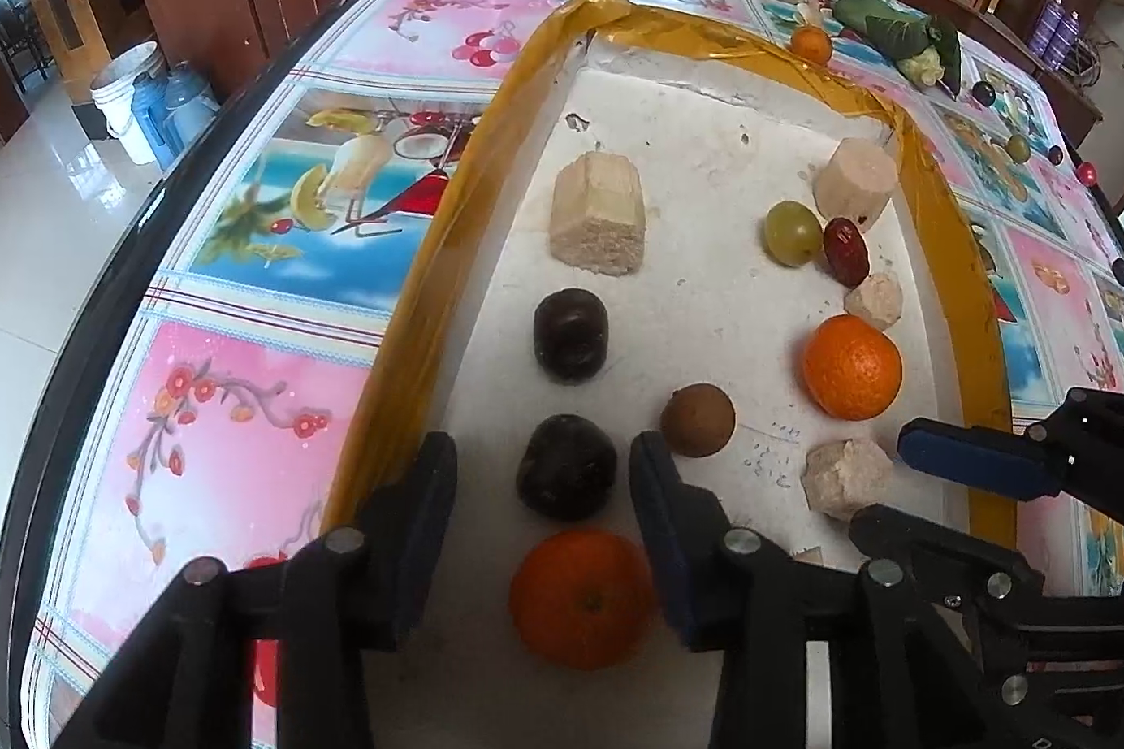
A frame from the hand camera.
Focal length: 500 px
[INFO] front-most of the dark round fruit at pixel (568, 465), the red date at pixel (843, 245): The dark round fruit.
